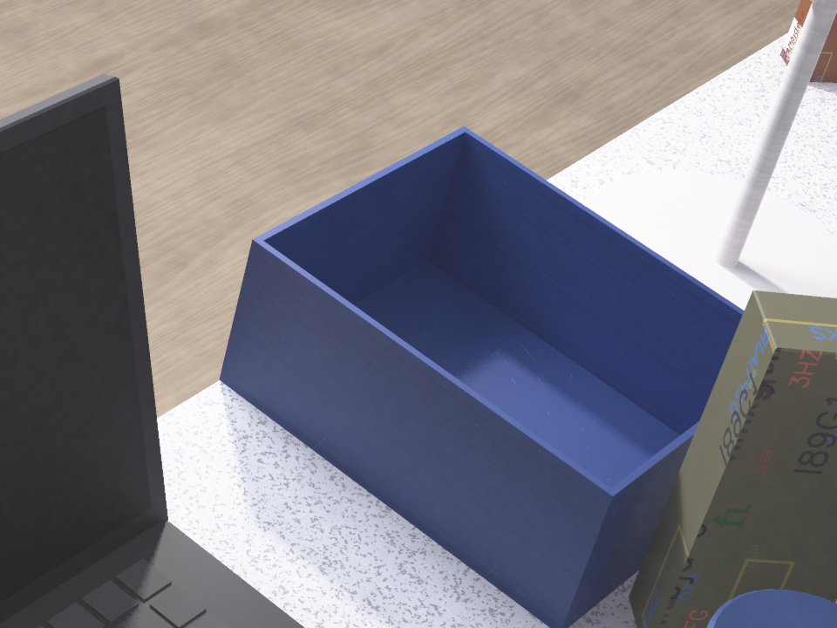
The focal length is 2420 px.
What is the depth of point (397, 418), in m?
1.023
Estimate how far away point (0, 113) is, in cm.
241.9
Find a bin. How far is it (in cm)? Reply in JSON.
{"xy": [509, 334], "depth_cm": 115.5}
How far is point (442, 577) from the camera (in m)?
1.022
